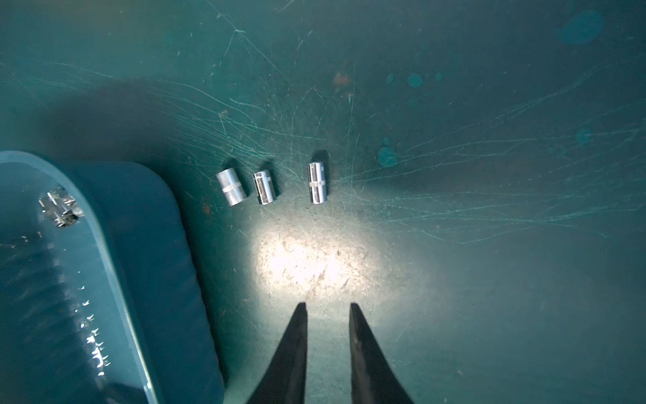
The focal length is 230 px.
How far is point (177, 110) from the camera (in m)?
0.165
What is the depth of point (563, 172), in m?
0.131
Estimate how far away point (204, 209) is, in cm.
17.4
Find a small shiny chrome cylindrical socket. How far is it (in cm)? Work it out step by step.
Position in the image: (227, 178)
Edge pixels: (224, 170), (238, 202)
Apparent size = sqrt((238 - 224)**2 + (202 - 170)**2) = 35 px
Real size ~ 2.3 cm
Depth = focal length * real size / apparent size = 230 * 2.3 / 35 = 15.1 cm
